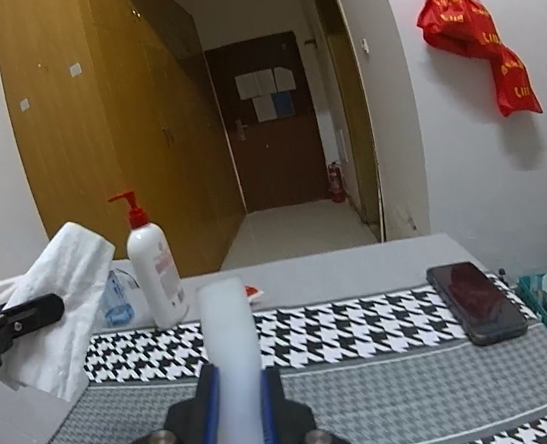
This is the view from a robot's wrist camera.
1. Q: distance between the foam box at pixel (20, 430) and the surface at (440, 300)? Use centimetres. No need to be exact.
About 50cm
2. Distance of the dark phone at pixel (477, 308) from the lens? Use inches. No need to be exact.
About 13in
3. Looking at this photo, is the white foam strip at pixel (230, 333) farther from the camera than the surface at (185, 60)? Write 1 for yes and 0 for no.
0
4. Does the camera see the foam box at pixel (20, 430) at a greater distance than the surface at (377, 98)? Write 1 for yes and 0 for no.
0
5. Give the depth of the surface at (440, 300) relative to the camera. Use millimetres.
About 377mm
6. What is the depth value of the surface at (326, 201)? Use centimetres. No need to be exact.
About 392cm
